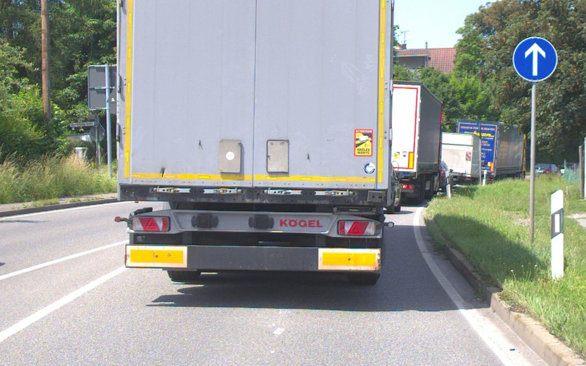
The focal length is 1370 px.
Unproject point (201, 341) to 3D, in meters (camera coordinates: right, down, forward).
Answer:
(-0.72, 1.24, 10.80)

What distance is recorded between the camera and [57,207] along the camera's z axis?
3145 cm

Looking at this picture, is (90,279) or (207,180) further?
(90,279)

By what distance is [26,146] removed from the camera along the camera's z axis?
1492 inches

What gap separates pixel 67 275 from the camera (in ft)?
52.3

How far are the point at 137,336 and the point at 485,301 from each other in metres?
4.41

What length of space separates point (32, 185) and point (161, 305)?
21.7 m

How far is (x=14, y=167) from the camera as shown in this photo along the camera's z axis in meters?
33.2

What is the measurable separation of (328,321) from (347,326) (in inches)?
10.6

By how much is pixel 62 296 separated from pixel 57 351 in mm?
3507

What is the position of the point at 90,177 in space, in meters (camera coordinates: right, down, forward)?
(-5.75, -0.15, 39.00)

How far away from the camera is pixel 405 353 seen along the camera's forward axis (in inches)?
408

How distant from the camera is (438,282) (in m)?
16.1

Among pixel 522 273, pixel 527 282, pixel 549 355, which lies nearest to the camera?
pixel 549 355

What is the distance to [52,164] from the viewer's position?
120 feet

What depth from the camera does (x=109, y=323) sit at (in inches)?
489

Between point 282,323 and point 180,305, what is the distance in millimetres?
1541

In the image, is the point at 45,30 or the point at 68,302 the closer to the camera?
the point at 68,302

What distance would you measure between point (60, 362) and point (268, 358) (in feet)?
4.89

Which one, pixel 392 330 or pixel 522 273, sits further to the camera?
pixel 522 273

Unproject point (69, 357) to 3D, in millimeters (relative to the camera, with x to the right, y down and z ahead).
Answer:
(-1610, 1251, 9906)

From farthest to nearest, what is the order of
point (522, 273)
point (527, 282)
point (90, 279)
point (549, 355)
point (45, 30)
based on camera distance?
point (45, 30)
point (90, 279)
point (522, 273)
point (527, 282)
point (549, 355)

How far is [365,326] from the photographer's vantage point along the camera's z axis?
477 inches
